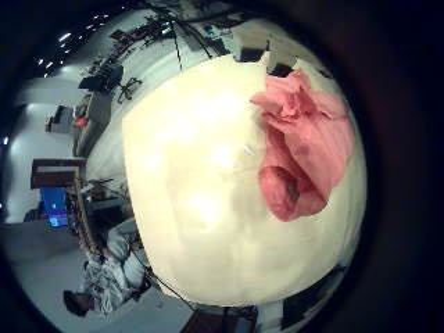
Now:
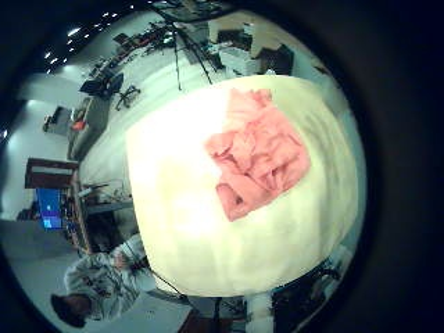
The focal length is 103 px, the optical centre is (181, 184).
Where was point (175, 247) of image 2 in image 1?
[181, 255]
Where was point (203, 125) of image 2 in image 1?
[214, 97]
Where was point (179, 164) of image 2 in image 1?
[184, 149]
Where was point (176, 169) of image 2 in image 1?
[181, 156]
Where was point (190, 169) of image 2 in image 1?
[200, 156]
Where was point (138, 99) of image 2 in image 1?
[139, 89]
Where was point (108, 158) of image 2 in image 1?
[113, 152]
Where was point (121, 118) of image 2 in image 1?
[123, 110]
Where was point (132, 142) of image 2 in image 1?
[128, 128]
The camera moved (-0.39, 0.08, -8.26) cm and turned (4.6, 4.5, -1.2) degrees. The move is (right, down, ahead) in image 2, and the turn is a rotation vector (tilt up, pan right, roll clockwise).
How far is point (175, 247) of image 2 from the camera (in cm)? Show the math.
Same point in image 1: (181, 255)
Lens distortion: too large to triangulate
Depth ≈ 31.5 cm
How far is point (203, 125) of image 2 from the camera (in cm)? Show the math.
Same point in image 1: (214, 97)
Lens distortion: too large to triangulate
Depth ≈ 29.1 cm
